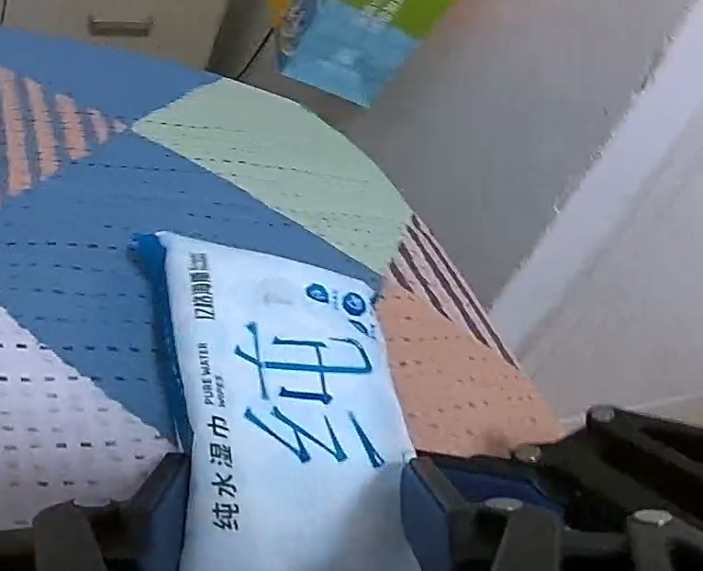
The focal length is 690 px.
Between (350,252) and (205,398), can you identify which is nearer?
(205,398)

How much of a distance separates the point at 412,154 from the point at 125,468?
1.906 ft

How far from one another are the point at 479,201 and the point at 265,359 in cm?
49.2

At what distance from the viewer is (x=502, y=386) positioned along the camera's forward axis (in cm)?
25.4

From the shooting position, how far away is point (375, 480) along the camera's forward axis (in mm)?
152

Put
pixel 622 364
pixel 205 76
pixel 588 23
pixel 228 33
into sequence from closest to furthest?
1. pixel 205 76
2. pixel 588 23
3. pixel 622 364
4. pixel 228 33

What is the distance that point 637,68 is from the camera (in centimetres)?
48.9

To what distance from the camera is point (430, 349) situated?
24.9 cm

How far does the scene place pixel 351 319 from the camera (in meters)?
0.188

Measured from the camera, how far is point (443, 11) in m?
0.589

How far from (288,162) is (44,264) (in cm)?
14.2

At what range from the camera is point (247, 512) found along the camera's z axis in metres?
0.136

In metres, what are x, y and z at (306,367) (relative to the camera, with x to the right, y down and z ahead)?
(-0.011, 0.021, 0.175)

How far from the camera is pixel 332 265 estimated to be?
0.260 m

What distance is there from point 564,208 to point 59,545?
1.763 ft

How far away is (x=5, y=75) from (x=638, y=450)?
28.7cm

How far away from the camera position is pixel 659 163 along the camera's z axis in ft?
1.854

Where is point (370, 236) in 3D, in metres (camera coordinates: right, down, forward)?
(0.008, -0.021, 0.289)

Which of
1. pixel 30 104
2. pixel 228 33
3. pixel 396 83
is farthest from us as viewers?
pixel 228 33

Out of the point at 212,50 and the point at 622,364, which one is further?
the point at 212,50

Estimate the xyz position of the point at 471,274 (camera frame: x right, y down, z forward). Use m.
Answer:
(0.114, -0.011, 0.648)

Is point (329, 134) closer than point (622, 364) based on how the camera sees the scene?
Yes

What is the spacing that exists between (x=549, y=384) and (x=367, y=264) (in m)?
0.618
